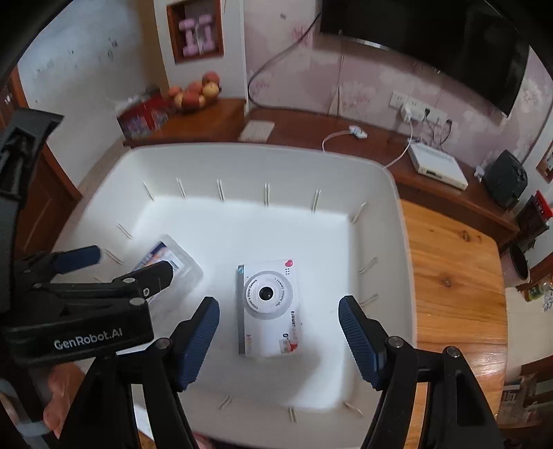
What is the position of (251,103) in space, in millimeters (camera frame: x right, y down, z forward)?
(-157, -770, 973)

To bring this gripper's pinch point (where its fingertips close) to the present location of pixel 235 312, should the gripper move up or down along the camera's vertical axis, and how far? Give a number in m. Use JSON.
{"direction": "down", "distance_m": 0.031}

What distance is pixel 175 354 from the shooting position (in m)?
0.066

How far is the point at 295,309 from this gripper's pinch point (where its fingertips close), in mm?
52

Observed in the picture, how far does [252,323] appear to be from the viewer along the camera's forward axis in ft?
0.570

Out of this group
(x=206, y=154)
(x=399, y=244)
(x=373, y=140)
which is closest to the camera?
(x=399, y=244)

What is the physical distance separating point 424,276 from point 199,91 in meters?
1.003

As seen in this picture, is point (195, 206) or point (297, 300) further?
point (195, 206)

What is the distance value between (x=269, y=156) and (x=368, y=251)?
5.57 inches

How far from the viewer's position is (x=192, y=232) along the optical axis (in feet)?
0.806

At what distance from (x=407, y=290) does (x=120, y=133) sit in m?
2.377

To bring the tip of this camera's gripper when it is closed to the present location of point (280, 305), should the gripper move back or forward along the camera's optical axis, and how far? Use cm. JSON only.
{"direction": "forward", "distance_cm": 4.8}

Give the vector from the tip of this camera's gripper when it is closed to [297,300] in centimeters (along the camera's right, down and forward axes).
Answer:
(1.4, 1.2, 5.2)

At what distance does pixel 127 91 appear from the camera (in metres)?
1.278

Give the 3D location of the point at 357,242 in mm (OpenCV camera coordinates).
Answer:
(90, -2, 239)

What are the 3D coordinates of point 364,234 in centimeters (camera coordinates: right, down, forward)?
(9.4, -1.0, 22.6)

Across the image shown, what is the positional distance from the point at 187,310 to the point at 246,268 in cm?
7.9

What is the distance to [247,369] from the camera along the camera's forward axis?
173mm

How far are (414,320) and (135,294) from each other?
167 millimetres

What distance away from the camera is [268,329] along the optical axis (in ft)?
0.559

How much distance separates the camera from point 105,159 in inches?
53.22

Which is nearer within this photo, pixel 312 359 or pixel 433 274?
pixel 312 359

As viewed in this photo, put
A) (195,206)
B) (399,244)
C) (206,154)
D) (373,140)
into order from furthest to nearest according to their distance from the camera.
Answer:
(373,140) → (195,206) → (206,154) → (399,244)

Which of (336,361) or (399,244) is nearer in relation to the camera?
(399,244)

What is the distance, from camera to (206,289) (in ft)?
0.693

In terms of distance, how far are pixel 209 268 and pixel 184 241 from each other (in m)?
0.050

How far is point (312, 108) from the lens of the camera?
0.954 m
